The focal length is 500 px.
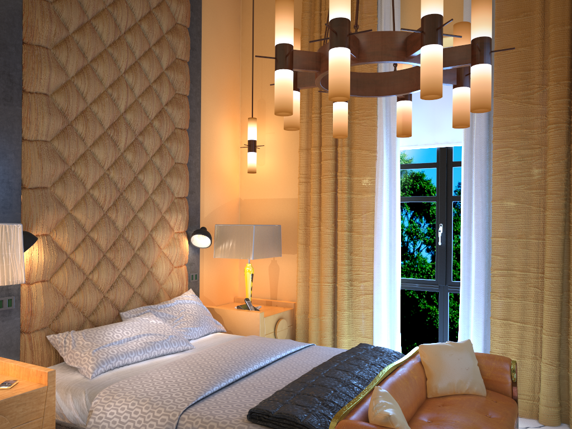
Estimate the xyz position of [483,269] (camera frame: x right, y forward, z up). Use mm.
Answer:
(1525, 3826, -345)

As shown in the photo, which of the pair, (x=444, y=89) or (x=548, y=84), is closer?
(x=548, y=84)

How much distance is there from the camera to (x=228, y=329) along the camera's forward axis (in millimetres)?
4328

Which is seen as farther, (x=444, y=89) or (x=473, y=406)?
(x=444, y=89)

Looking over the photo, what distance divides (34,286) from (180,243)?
1.33 metres

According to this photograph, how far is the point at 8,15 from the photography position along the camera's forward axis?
2.92 m

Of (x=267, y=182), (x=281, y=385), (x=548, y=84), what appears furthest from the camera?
(x=267, y=182)

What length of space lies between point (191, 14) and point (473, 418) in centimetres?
382

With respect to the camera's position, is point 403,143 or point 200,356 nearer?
point 200,356

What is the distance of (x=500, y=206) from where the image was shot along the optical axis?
3.77m

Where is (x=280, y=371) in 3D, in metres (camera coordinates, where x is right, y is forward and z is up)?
(-0.03, 2.95, -0.87)

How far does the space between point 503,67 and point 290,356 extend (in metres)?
2.68

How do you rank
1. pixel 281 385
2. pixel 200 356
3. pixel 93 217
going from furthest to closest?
pixel 93 217 → pixel 200 356 → pixel 281 385

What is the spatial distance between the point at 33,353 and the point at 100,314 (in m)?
0.52

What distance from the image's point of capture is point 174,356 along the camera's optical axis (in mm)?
3364

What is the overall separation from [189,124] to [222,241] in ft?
3.50

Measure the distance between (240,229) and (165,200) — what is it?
69 centimetres

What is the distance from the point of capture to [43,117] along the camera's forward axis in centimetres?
306

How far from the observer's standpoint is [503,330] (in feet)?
12.4

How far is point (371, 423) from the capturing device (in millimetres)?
2102

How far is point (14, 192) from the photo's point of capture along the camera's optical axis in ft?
9.70

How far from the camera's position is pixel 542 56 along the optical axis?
3635 millimetres

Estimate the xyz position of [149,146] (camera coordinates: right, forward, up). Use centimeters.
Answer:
(-107, 387, 62)
